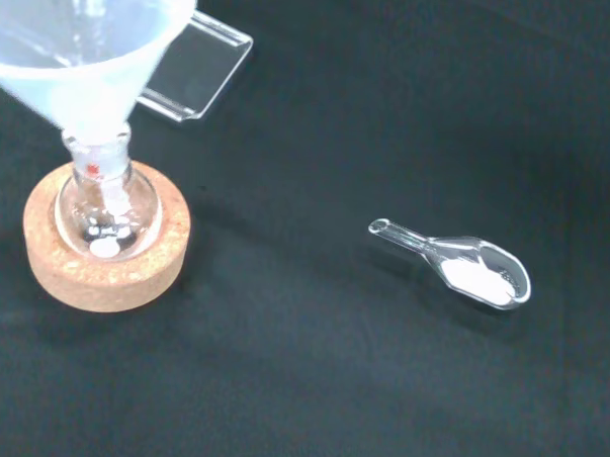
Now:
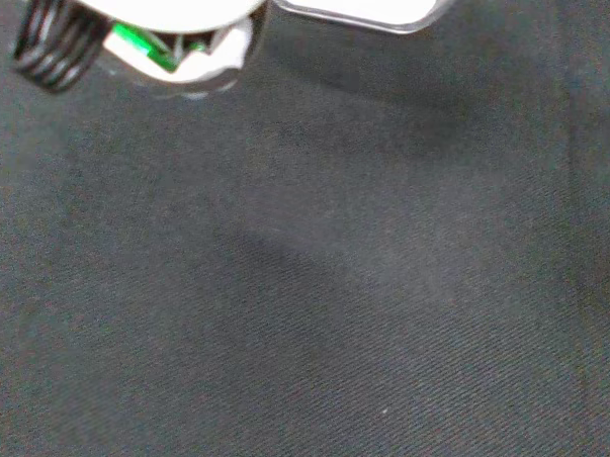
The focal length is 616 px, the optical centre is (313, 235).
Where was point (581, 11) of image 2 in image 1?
[581, 306]
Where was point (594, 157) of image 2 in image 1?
[581, 378]
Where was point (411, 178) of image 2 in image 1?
[505, 372]
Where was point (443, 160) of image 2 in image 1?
[519, 366]
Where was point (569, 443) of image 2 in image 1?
out of view
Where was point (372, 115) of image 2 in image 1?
[490, 339]
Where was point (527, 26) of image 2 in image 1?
[557, 309]
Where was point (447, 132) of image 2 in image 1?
[521, 354]
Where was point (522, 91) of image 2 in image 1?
[553, 341]
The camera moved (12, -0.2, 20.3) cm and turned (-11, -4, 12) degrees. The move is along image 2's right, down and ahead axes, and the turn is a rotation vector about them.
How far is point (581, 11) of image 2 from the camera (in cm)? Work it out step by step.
Same point in image 1: (581, 306)
Lens distortion: small
Without the rotation = (581, 306) rotated by (11, 4, -12) degrees = (632, 124)
Parallax in y = 124 - 11 = 113 px
Pixels from centre = 124 - 235 = -111 px
Depth = (focal length * move down - pixels from centre * move ahead) / parallax = (616 * (-0.2) - (-111) * 20.3) / 113 = (-123.2 - (-2253.3)) / 113 = 2130.1 / 113 = 18.9 cm
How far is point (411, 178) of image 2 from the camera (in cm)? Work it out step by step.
Same point in image 1: (505, 372)
Lens distortion: small
Without the rotation = (505, 372) rotated by (11, 4, -12) degrees = (562, 207)
Parallax in x = 562 - 411 = 151 px
Pixels from centre = 562 - 313 = 249 px
Depth = (focal length * move right - pixels from centre * move ahead) / parallax = (616 * 12 - 249 * 20.3) / 151 = (7392 - 5054.7) / 151 = 2337.3 / 151 = 15.5 cm
